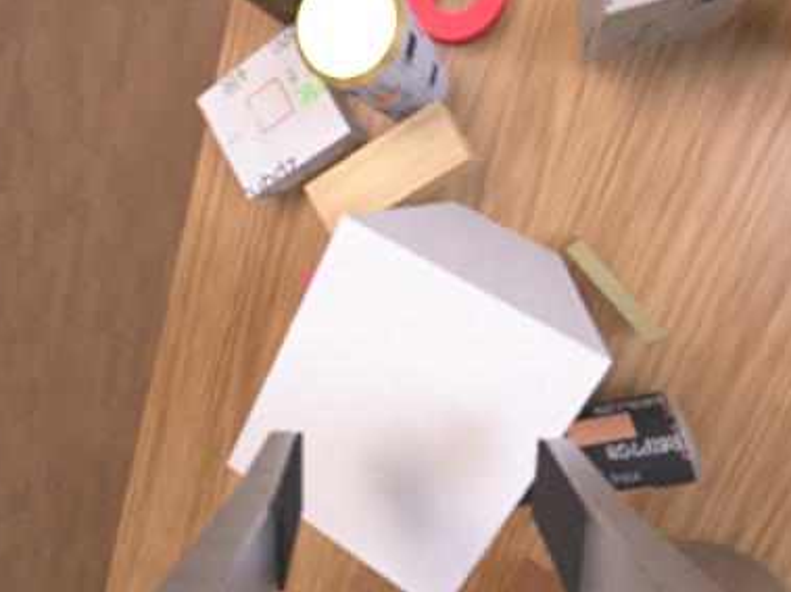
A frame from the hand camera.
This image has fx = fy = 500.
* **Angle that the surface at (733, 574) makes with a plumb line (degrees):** 0 degrees
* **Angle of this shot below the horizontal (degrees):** 71 degrees
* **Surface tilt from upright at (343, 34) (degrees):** 90 degrees
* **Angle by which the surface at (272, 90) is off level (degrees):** 0 degrees
